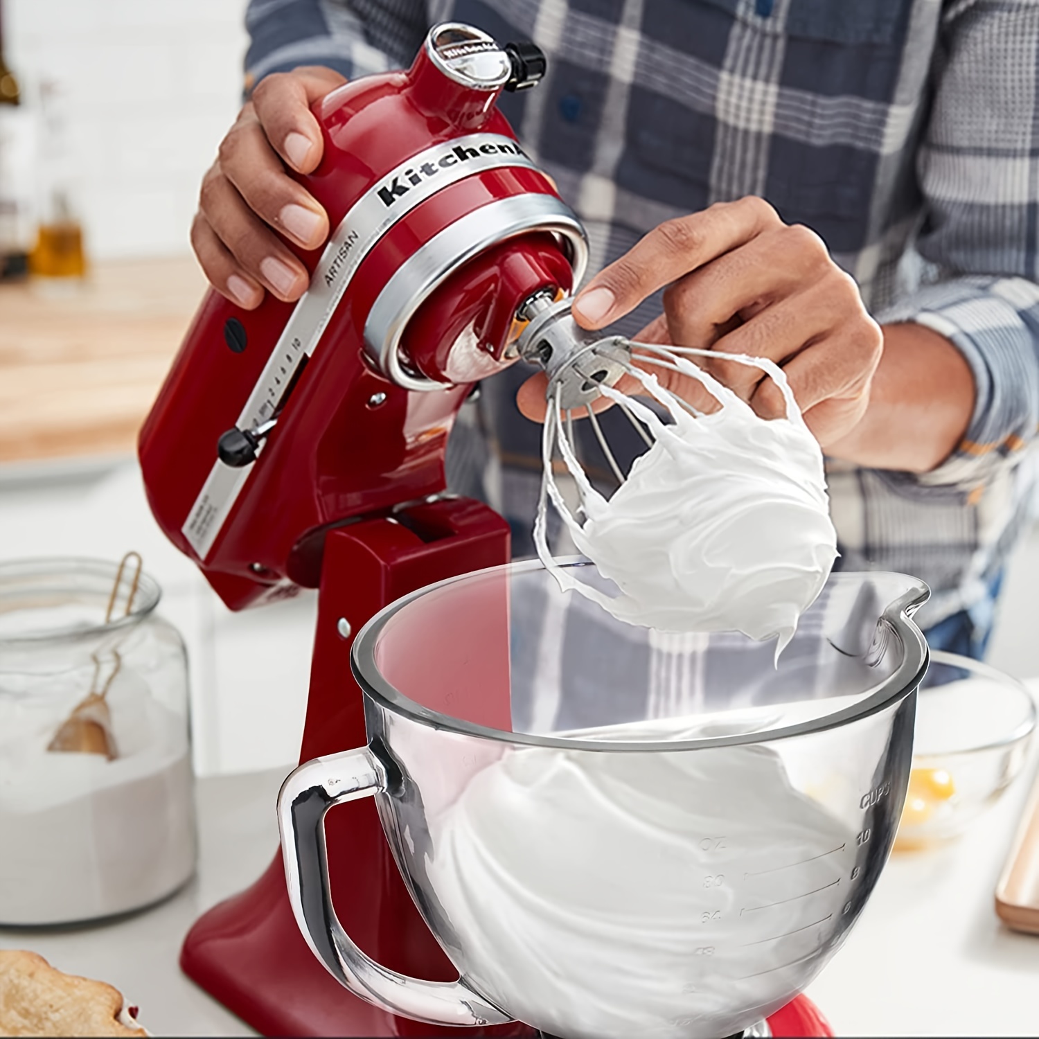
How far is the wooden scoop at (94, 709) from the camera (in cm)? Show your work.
Edge pixels: (126, 553), (95, 753)
Real size: about 10.6 cm
Size in pixels = sqrt((126 - 95)^2 + (753 - 553)^2) = 202 px
Focal length: about 1360 px
Depth = focal length * real size / size in pixels = 1360 * 10.6 / 202 = 71.4 cm
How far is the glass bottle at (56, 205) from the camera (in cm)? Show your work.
Edge pixels: (54, 82), (52, 278)
Real size: about 29.6 cm
Size in pixels = sqrt((54 - 52)^2 + (278 - 82)^2) = 196 px
Depth = focal length * real size / size in pixels = 1360 * 29.6 / 196 = 205.4 cm
